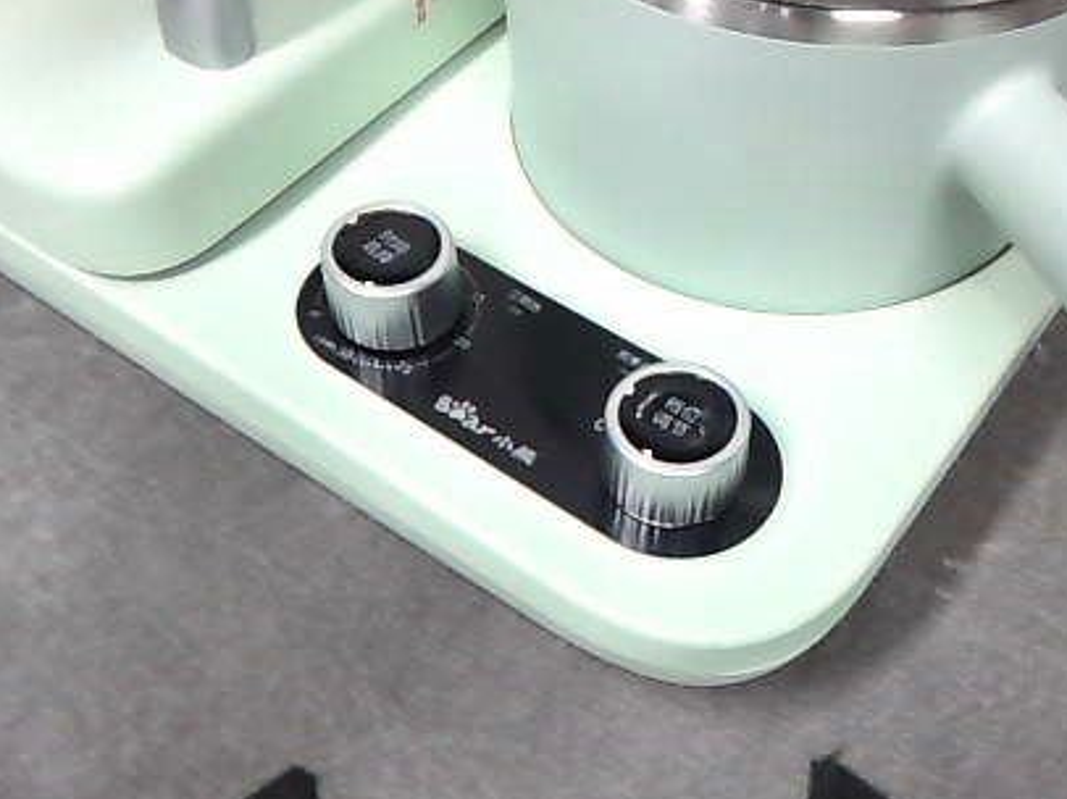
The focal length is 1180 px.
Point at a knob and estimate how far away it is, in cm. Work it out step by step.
Location: (387, 258)
Opposite edges: (374, 205), (410, 348)
Size in the image = sqrt((410 - 374)^2 + (348 - 205)^2) = 147 px
Actual size: about 3.7 cm
Distance = focal length * actual size / size in the image = 1180 * 3.7 / 147 = 29.7 cm
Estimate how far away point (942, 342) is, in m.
0.299
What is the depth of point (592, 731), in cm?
30.2
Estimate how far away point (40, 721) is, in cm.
30.3
